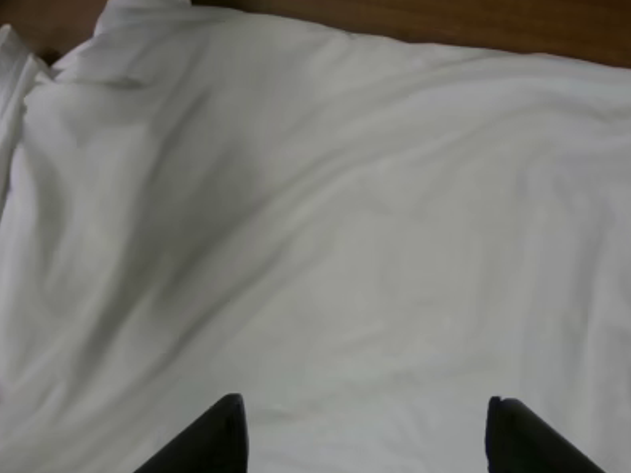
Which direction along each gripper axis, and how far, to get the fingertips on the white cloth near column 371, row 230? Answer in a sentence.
Move the gripper 0.7 centimetres to the left, 7.9 centimetres down and 25.5 centimetres forward.
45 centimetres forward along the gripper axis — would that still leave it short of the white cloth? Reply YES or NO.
NO
